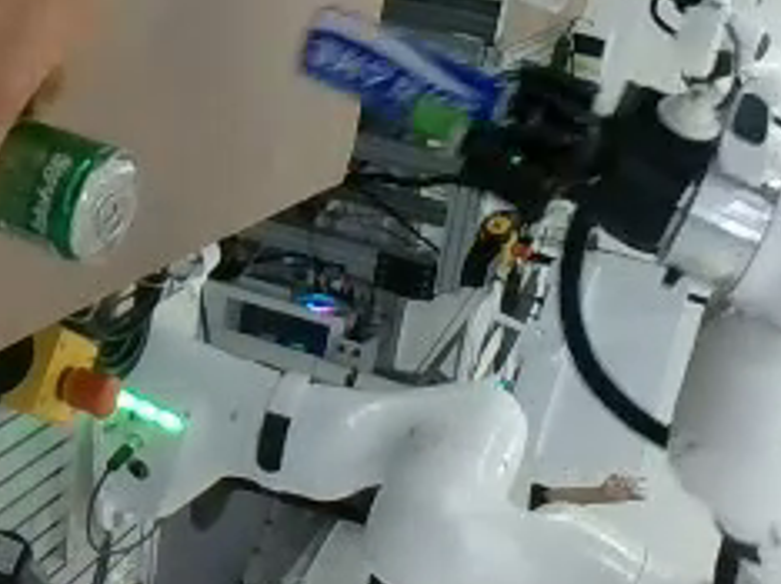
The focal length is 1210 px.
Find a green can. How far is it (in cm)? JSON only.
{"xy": [61, 188], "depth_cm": 54.4}
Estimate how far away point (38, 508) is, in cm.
108.0
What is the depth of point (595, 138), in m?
0.740
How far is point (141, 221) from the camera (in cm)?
83.4
